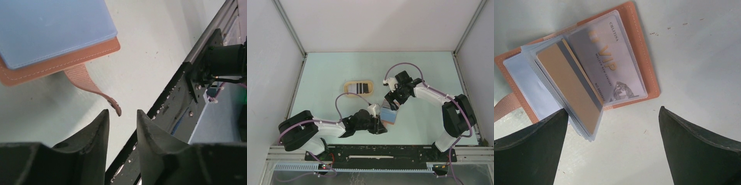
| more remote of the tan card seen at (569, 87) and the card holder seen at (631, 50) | The card holder. |
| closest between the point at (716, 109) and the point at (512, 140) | The point at (512, 140). |
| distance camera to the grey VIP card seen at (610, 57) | 17.3 centimeters. |
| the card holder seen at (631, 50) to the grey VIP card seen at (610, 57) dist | 2.3 centimeters. |
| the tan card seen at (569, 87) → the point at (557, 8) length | 8.5 centimeters. |
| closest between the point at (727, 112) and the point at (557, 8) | The point at (557, 8). |
